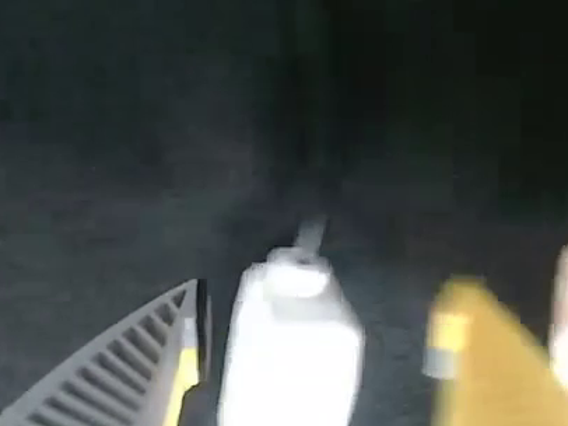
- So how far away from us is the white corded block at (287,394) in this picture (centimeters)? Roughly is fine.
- 12 cm
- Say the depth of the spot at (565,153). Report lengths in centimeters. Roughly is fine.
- 14 cm
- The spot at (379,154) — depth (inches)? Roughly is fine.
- 6 in
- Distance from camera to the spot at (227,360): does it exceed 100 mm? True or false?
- True
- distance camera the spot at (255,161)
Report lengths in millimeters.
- 143 mm
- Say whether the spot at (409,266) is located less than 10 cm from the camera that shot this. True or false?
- False
